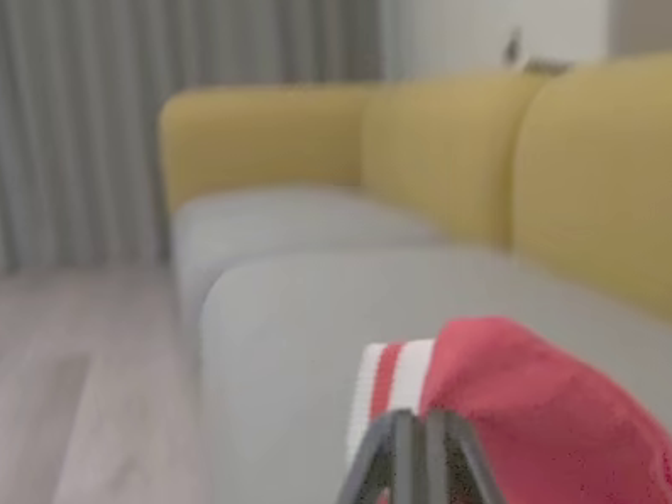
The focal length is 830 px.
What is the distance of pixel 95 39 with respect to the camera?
339.1cm

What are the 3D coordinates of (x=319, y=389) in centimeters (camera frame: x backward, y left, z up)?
(-75.5, 1.5, -12.7)

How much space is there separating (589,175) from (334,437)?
0.801 m

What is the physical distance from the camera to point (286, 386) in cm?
79.1

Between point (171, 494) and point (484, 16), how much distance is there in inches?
66.30

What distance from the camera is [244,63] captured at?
3.503 metres

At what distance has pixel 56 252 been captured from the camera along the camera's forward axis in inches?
136.66

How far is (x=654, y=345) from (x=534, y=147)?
723 millimetres

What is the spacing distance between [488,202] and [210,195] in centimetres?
108.3

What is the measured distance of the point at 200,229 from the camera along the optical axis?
2048mm

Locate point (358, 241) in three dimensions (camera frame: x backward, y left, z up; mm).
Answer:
(-1646, -46, 20)

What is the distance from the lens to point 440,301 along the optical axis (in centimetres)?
102.1

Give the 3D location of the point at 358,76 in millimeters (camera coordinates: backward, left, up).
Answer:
(-3596, -102, 725)

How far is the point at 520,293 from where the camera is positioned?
41.69 inches

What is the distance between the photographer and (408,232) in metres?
1.772

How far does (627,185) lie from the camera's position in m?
1.178

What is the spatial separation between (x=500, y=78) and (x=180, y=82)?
1987mm
